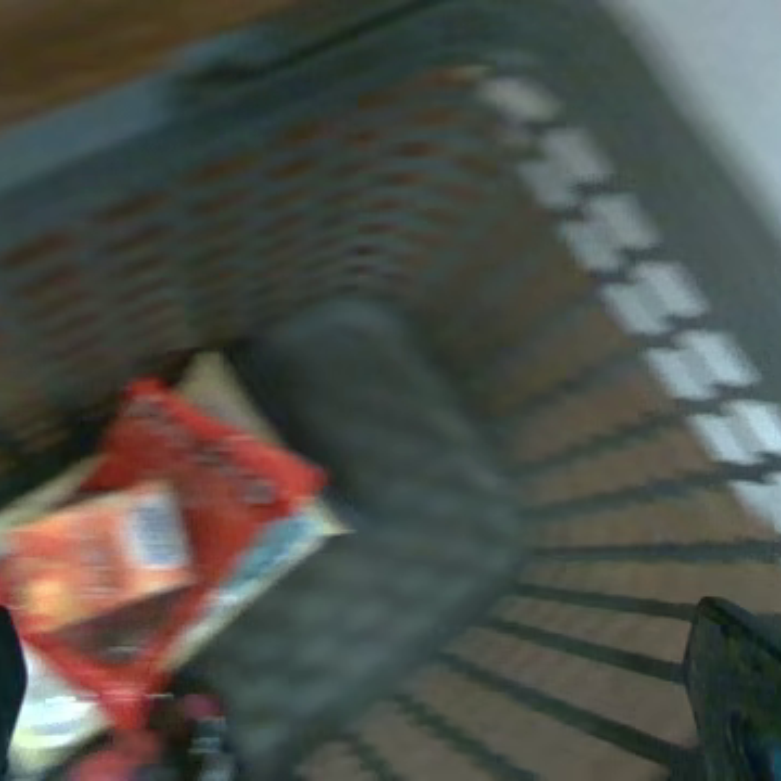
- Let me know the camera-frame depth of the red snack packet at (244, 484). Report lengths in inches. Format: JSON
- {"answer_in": 15.1}
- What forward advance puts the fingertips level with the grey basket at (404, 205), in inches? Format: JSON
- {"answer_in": 12.1}
